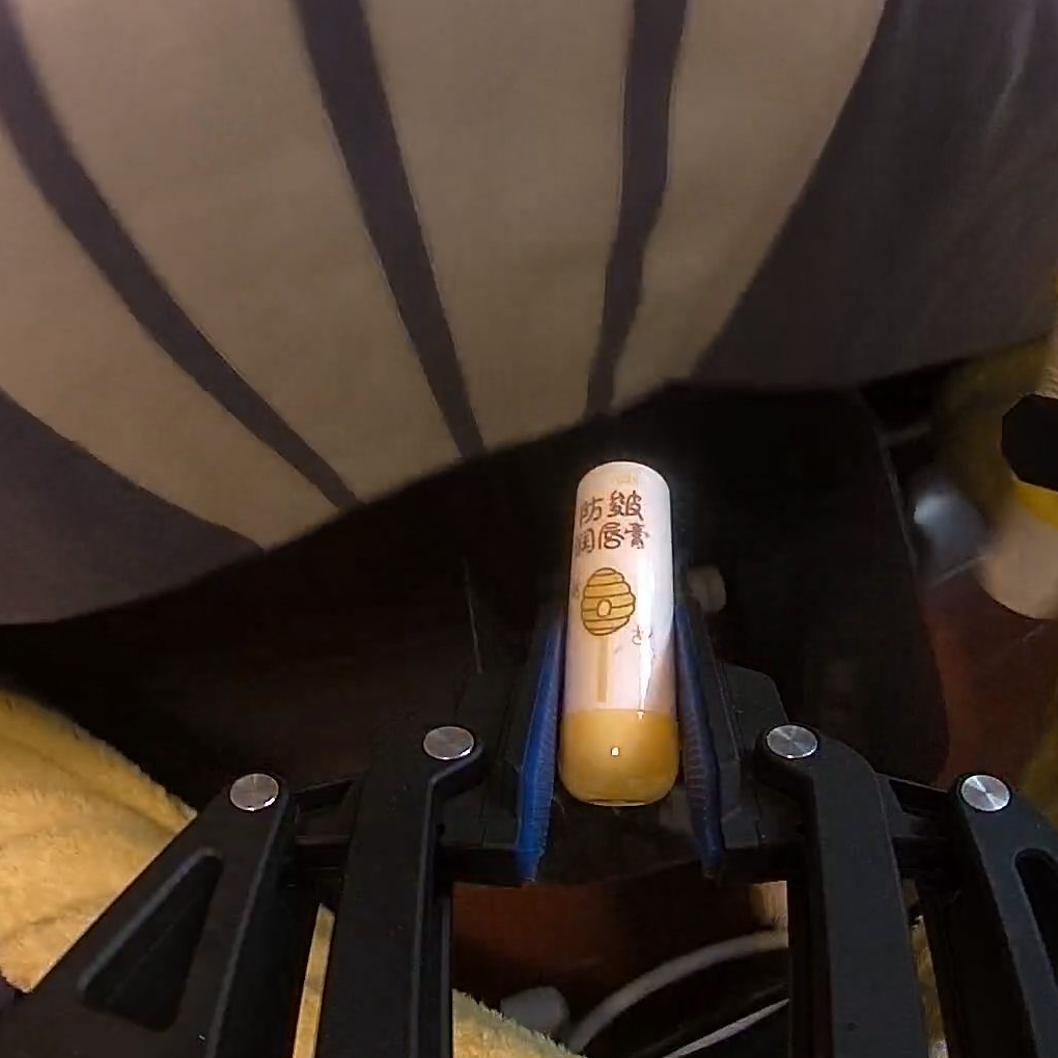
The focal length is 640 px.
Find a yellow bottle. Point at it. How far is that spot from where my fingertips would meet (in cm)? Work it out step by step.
Where the fingertips would meet: pixel (619, 629), depth ≈ 13.1 cm
Yellow bottle: pixel (617, 751), depth ≈ 9.5 cm
Ahead = object depth - fingertip depth = 9.5 - 13.1 = -3.6 cm
Right of the fingertips ≈ 0.0 cm
Down from the fingertips ≈ 1.1 cm
Straight-line distance = √(ahead² + right² + down²) = √((-3.6)² + 0.0² + 1.1²) = 3.8 cm
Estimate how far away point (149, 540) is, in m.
0.17
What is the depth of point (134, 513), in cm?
14.7
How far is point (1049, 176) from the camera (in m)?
0.14
